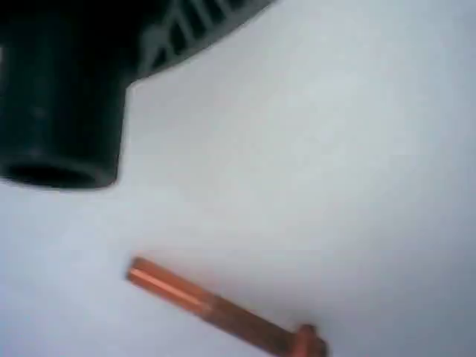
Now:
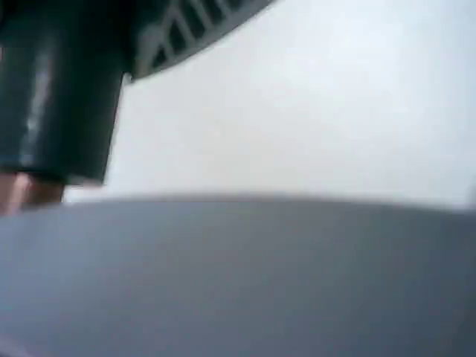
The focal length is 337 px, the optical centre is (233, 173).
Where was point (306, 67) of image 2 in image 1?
[349, 92]
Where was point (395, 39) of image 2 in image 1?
[441, 54]
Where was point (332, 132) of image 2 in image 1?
[379, 152]
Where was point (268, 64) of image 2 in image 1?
[310, 95]
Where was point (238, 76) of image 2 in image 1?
[279, 110]
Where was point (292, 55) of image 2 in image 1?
[335, 83]
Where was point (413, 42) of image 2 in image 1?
[459, 54]
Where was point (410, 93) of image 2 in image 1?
[459, 103]
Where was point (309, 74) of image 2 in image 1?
[353, 99]
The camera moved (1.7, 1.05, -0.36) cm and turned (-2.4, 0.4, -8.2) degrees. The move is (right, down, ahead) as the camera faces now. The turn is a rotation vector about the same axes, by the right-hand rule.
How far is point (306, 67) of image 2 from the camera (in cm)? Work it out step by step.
In image 1: (349, 92)
Lens distortion: small
Corrected for the turn = (349, 92) rotated by (2.4, -0.4, 8.2) degrees = (359, 95)
Parallax in x = 359 - 306 = 53 px
Pixels from centre = 359 - 233 = 126 px
Depth = (focal length × move right - pixels from centre × move ahead) / parallax = (337 × 1.7 - 126 × (-0.36)) / 53 = (572.9 - (-45.36)) / 53 = 618.26 / 53 = 11.7 cm
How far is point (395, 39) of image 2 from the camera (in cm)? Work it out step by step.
In image 1: (441, 54)
Lens distortion: small
Corrected for the turn = (441, 54) rotated by (2.4, -0.4, 8.2) degrees = (457, 70)
Parallax in x = 457 - 395 = 62 px
Pixels from centre = 457 - 233 = 224 px
Depth = (focal length × move right - pixels from centre × move ahead) / parallax = (337 × 1.7 - 224 × (-0.36)) / 62 = (572.9 - (-80.64)) / 62 = 653.54 / 62 = 10.5 cm
